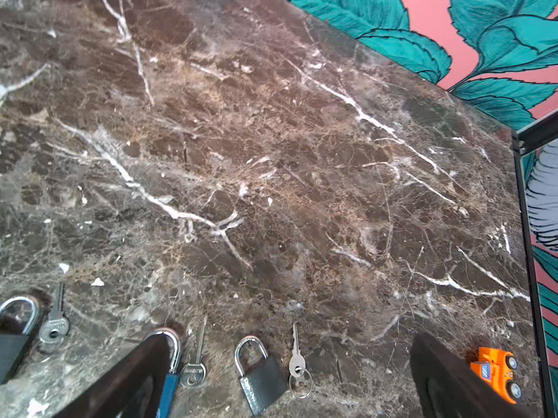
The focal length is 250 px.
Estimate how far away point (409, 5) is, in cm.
39.2
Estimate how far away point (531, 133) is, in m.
0.472
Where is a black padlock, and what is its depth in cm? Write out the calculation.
Pixel: (262, 382)
Edge pixels: (239, 381), (277, 365)
Apparent size = sqrt((277 - 239)^2 + (381 - 365)^2) = 41 px
Physical size ≈ 3.2 cm
Distance from the camera = focal length * physical size / apparent size = 250 * 3.2 / 41 = 19.5 cm
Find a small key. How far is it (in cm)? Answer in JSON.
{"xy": [194, 371], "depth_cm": 19.7}
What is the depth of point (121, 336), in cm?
19.2
